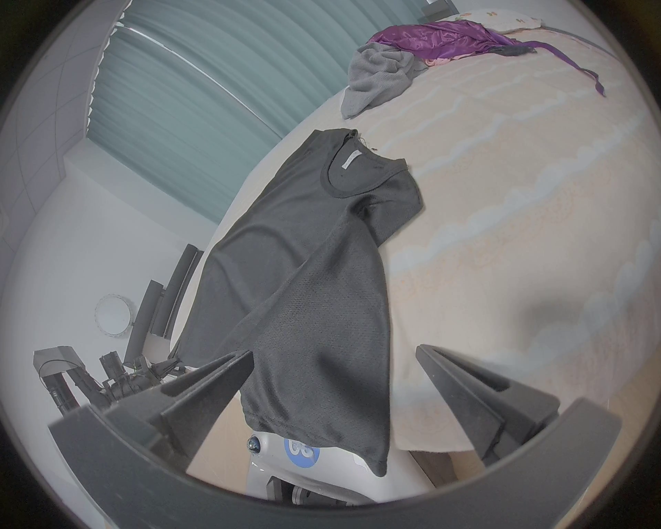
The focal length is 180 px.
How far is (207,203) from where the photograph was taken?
79.54 inches

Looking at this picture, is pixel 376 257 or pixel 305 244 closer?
pixel 376 257

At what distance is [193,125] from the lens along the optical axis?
1171 mm

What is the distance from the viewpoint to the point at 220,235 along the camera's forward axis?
67.8 cm

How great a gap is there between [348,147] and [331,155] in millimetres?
34

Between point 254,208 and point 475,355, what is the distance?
1.480 ft

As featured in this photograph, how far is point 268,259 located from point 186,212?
2720 millimetres

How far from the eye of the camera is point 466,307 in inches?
2.99

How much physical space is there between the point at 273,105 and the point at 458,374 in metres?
1.83

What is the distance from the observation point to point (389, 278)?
0.381ft

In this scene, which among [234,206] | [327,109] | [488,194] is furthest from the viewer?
[234,206]

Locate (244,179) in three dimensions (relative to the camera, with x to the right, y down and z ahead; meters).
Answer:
(-0.952, -0.938, 1.742)

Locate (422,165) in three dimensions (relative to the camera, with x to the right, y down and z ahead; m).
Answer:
(0.085, -0.091, 0.139)

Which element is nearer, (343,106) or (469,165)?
(469,165)

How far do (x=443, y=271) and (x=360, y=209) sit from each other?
0.09 meters

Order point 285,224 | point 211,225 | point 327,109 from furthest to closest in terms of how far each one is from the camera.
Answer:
1. point 211,225
2. point 327,109
3. point 285,224

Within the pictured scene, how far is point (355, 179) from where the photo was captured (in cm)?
19.3

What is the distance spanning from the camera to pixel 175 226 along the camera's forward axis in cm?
187.4

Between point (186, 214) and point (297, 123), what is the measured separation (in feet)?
6.42

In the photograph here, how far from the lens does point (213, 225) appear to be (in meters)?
2.33

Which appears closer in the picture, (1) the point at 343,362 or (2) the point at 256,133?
(1) the point at 343,362

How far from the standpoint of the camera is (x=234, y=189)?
1856 millimetres

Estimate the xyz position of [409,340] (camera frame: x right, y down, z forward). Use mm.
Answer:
(44, 43, 90)
